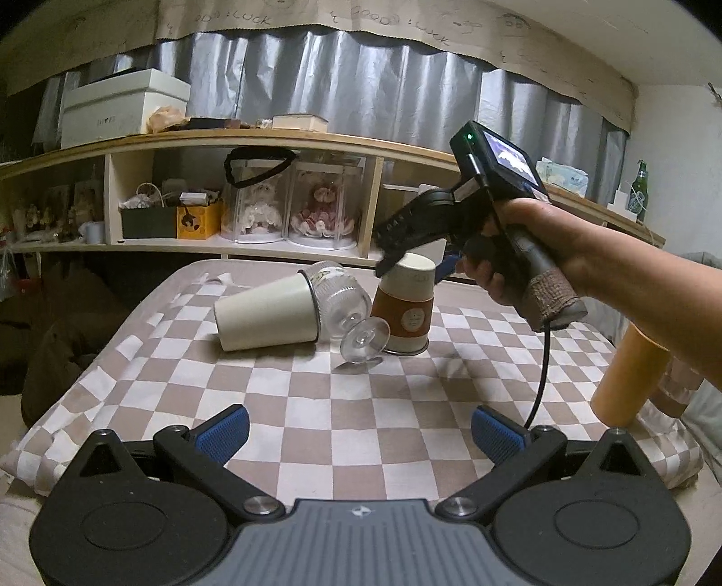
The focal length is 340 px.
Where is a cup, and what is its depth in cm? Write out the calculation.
Position in the image: (279, 312)
Opposite edges: (216, 325), (316, 304)
Apparent size = sqrt((316 - 216)^2 + (325 - 304)^2) = 102 px
True size: about 10.5 cm
Depth = focal length * true size / apparent size = 340 * 10.5 / 102 = 35.0 cm
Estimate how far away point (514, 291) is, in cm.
23.5
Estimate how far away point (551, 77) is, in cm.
79.2
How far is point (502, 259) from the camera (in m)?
0.24
